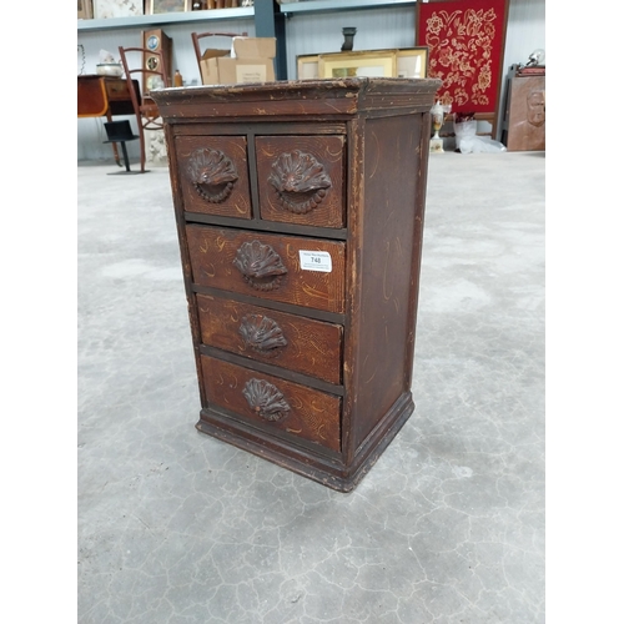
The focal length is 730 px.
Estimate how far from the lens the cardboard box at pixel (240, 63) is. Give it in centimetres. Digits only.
469.4

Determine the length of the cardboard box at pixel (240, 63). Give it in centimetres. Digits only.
50.0

